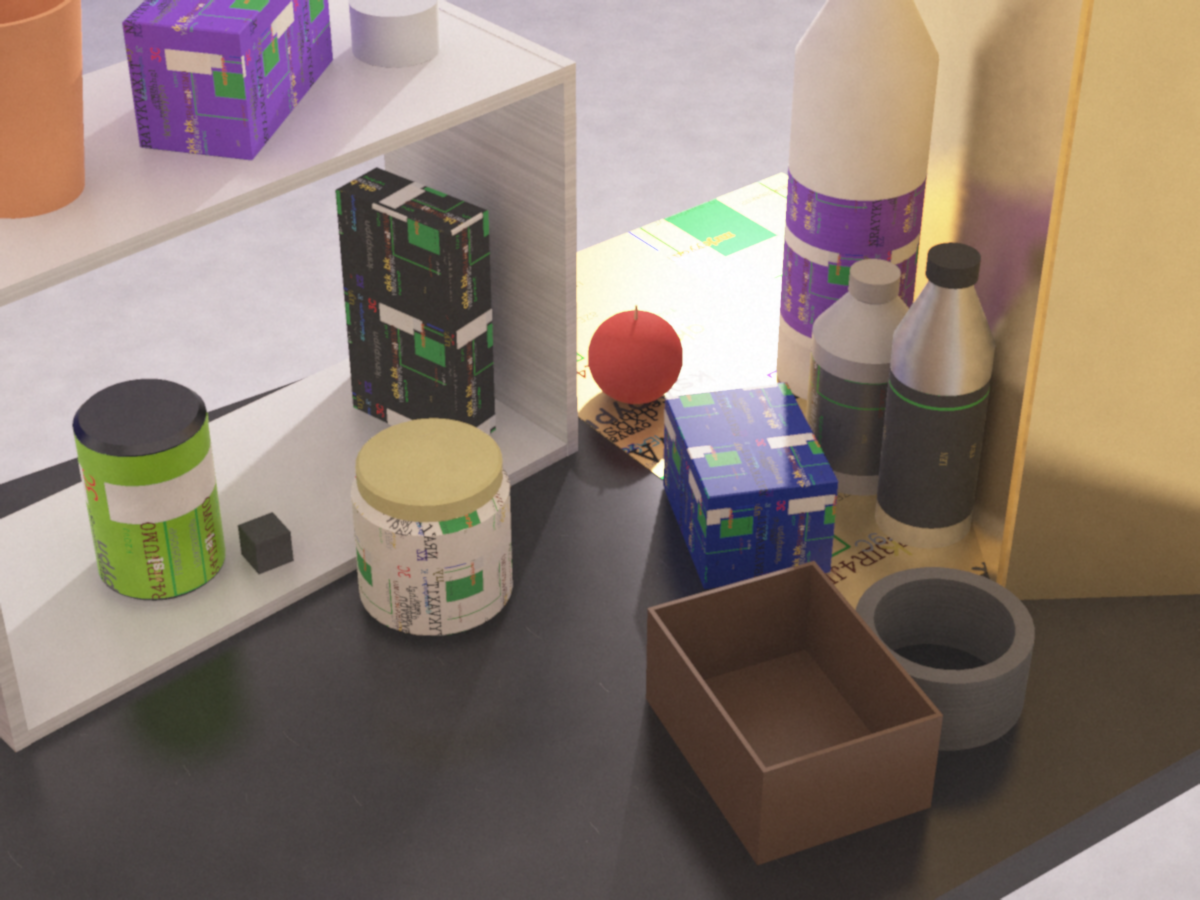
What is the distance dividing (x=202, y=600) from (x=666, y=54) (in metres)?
2.304

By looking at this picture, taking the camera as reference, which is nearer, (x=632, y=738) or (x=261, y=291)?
(x=632, y=738)

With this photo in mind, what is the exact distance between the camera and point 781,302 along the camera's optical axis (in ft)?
4.431

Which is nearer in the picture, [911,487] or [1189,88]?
[1189,88]

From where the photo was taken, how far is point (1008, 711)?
1.093 m

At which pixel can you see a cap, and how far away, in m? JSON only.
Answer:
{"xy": [394, 31], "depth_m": 1.139}

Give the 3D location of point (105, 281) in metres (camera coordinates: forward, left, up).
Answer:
(2.750, 0.665, 0.227)

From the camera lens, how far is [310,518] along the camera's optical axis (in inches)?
48.86

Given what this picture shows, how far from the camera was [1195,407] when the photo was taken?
1120 millimetres

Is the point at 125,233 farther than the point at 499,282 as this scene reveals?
No

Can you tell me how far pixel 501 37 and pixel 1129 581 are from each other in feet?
1.584

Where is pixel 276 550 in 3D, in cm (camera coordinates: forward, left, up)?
(119.5, 18.9, -5.9)

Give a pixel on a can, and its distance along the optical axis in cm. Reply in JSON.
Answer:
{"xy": [150, 488], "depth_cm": 112.7}

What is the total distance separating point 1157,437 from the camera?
1.130 meters

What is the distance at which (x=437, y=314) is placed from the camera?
1.238 meters

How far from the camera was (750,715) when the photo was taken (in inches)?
43.69

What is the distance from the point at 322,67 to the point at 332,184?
185.4 cm

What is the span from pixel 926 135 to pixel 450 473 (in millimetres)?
375

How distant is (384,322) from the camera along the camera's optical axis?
1274 mm
